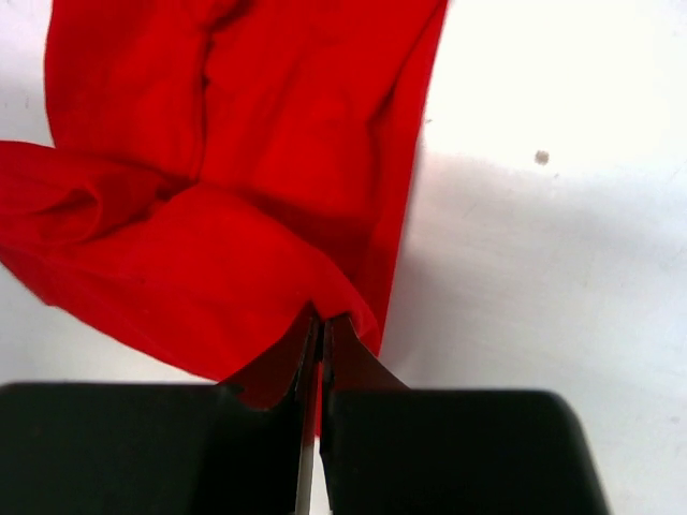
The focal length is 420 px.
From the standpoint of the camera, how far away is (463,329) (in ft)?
0.74

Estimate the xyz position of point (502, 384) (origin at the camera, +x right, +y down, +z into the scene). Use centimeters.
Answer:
(8.7, 6.6, 22.9)

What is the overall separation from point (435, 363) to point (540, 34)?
0.557 feet

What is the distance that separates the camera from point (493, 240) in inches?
8.33

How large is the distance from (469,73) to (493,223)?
7.2 centimetres

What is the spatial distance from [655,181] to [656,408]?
11.4cm

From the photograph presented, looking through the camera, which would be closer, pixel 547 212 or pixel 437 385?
pixel 547 212

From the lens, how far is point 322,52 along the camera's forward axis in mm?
201

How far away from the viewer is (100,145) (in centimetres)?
23.9

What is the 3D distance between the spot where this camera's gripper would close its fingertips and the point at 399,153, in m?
0.10

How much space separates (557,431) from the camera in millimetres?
32

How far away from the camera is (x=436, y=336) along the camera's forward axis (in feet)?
0.76

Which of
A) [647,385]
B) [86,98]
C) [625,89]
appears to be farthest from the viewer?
[86,98]

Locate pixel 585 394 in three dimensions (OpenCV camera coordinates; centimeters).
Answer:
(12.6, 6.8, 21.8)

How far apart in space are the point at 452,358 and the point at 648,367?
0.10m

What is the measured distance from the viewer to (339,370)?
85 mm

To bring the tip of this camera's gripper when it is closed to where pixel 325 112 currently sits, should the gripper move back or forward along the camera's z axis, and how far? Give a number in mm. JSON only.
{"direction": "forward", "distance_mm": 54}

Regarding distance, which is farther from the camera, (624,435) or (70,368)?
(70,368)

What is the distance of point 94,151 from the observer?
0.24 m

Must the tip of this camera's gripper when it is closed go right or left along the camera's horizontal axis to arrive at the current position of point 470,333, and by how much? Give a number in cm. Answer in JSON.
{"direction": "right", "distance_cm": 7.5}

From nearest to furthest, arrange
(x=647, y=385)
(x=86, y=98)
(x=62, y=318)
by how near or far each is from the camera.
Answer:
(x=647, y=385) → (x=86, y=98) → (x=62, y=318)

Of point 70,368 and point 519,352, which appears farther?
point 70,368

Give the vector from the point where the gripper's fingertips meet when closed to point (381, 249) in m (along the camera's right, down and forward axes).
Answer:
(0.024, -0.024, 0.053)

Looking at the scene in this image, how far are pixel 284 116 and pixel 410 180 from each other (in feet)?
0.23

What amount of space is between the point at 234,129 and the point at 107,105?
0.08 metres

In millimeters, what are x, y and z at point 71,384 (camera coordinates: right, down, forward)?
(-22, 10, 34)

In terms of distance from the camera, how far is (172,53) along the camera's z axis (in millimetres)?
220
